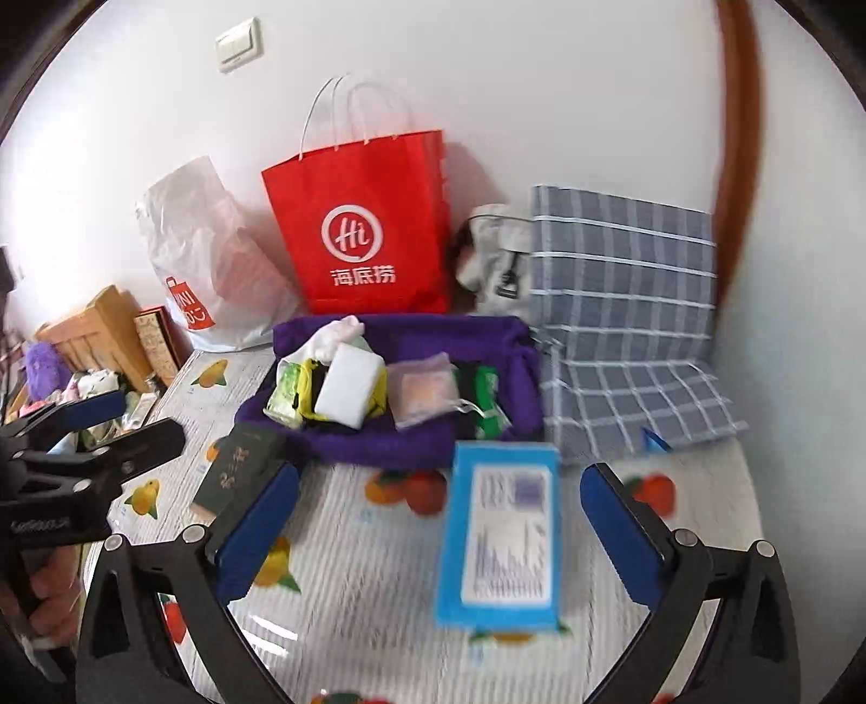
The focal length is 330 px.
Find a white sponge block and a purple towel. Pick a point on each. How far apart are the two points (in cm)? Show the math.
White sponge block: at (353, 372), depth ≈ 34.3 cm
Purple towel: at (500, 343), depth ≈ 43.6 cm
Offset in the image plane ≈ 17.6 cm
Depth offset = 43.6 - 34.3 = 9.3 cm
Total distance = sqrt(offset in the image plane^2 + depth offset^2) = sqrt(17.6^2 + 9.3^2) = 19.9 cm
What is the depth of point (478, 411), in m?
0.35
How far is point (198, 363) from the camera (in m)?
0.50
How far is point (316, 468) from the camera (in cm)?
34.5
